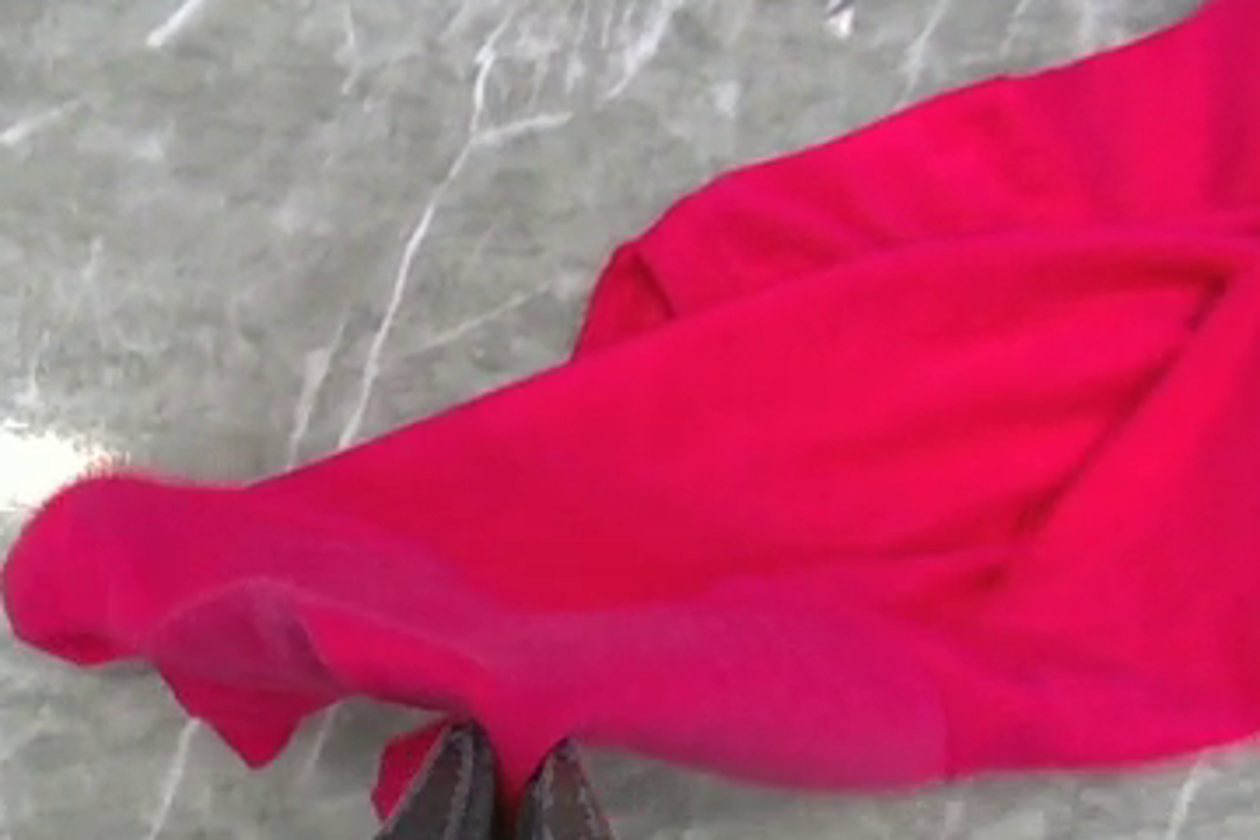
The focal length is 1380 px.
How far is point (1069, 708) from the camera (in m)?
0.392
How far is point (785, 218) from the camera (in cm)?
38.0
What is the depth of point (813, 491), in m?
0.380
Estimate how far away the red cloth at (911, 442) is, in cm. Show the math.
True size: about 19.0 cm
Edges: (795, 156), (1044, 768)
Apparent size = sqrt((1044 - 795)^2 + (768 - 156)^2) = 661 px
Distance = focal length * true size / apparent size = 1380 * 19.0 / 661 = 39.7 cm
